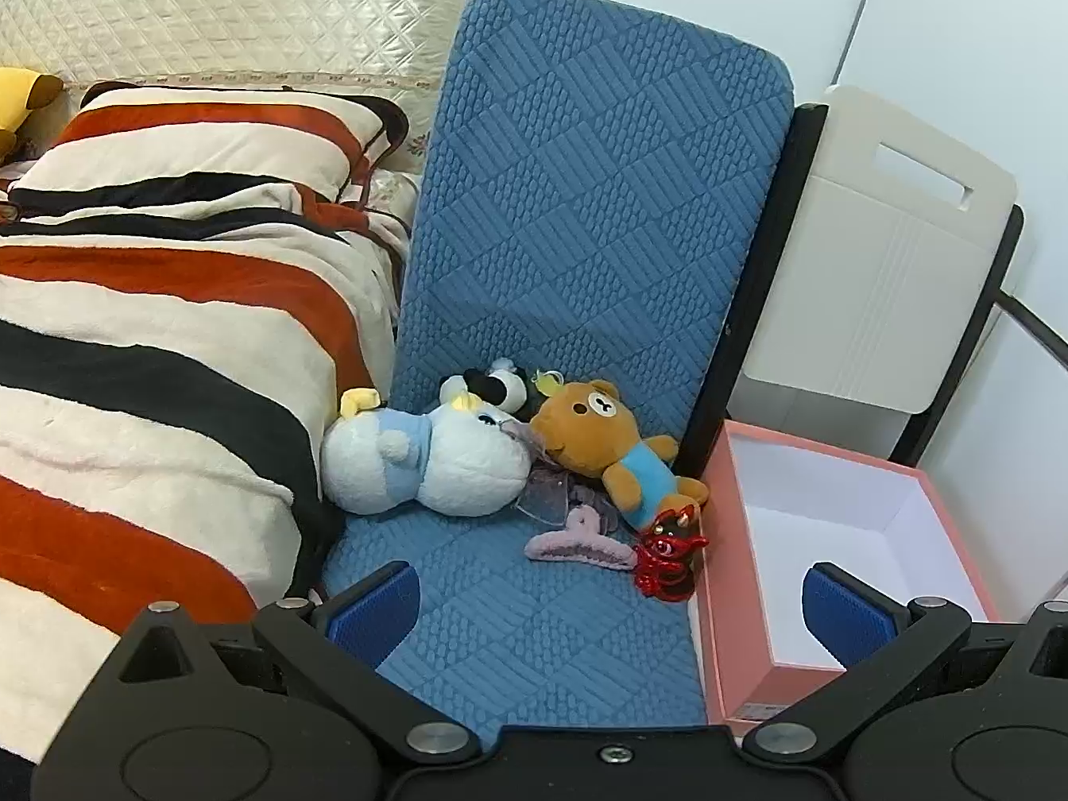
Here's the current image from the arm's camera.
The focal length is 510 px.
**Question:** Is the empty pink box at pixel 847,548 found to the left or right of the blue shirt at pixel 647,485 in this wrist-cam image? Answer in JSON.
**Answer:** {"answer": "right"}

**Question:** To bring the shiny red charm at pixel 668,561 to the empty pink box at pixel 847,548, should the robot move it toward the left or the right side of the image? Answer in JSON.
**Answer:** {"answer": "right"}

